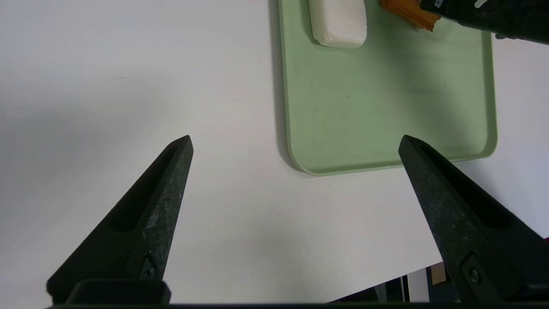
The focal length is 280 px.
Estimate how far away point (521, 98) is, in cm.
48.5
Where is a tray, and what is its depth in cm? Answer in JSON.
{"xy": [406, 85], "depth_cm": 36.0}
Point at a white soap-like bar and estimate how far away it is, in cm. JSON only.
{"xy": [338, 15], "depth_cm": 28.2}
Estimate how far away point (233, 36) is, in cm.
26.5
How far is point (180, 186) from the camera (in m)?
0.106
